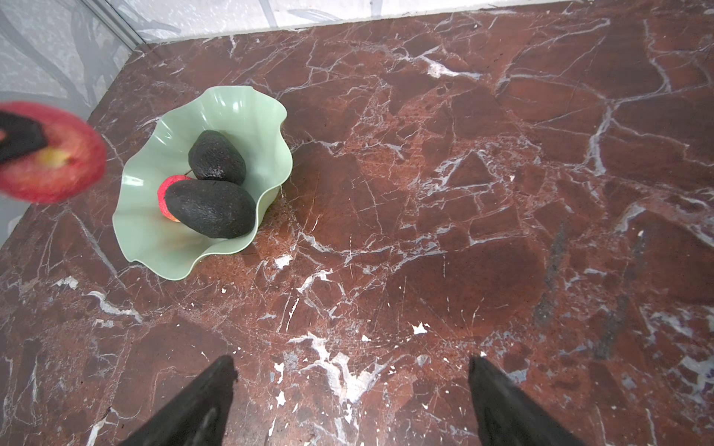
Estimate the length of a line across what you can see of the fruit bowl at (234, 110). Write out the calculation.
Physical size ≈ 21.9 cm
Edge pixels: (151, 269), (252, 88)
Size in the image = sqrt((252 - 151)^2 + (269 - 88)^2) = 207 px
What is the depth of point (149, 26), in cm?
56.9
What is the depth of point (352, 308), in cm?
24.7
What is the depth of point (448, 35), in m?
0.338
